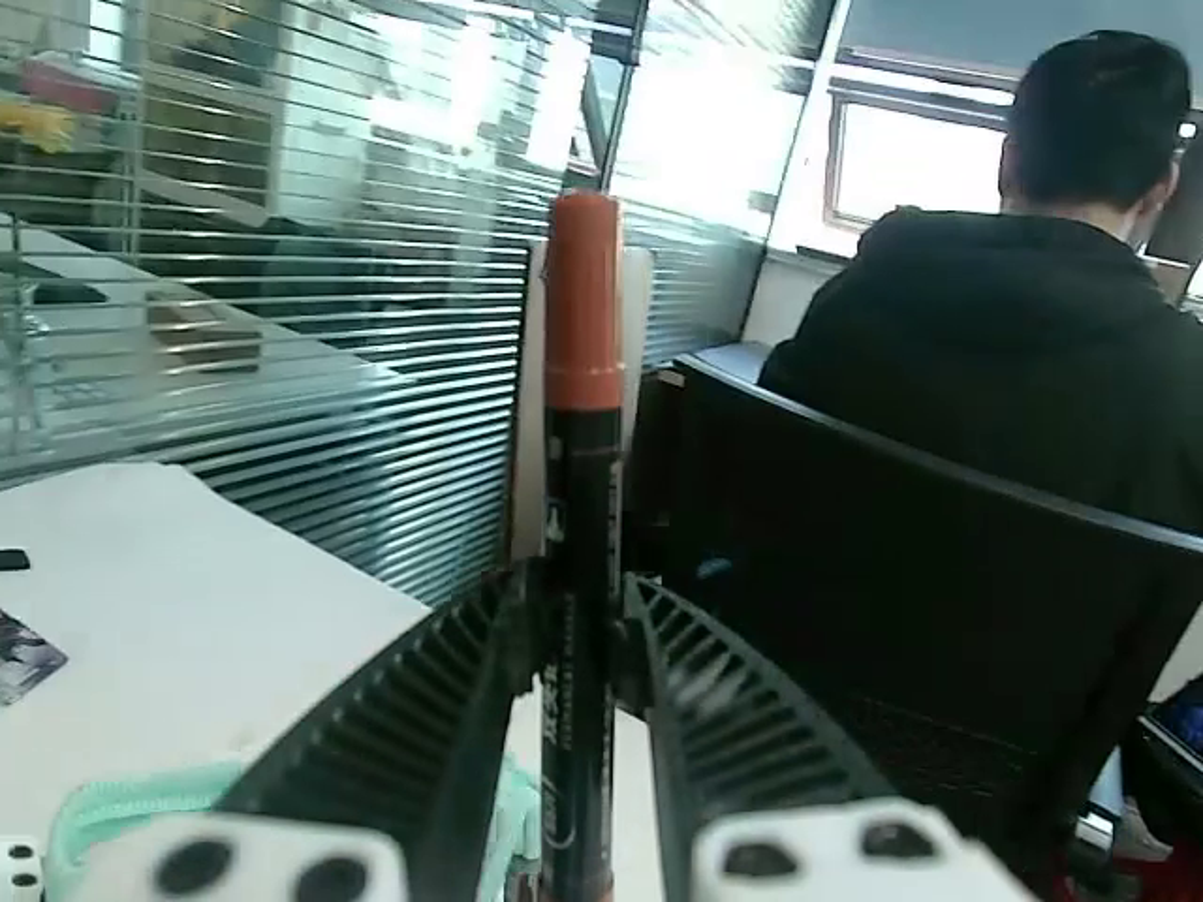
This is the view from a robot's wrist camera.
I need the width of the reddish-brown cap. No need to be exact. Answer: My estimate is 1 centimeter.
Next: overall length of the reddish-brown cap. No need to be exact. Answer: Best guess, 3 centimeters.
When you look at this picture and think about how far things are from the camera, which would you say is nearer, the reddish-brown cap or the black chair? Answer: Should be the reddish-brown cap.
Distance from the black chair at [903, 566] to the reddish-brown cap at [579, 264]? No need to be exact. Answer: It's about 66 centimeters.
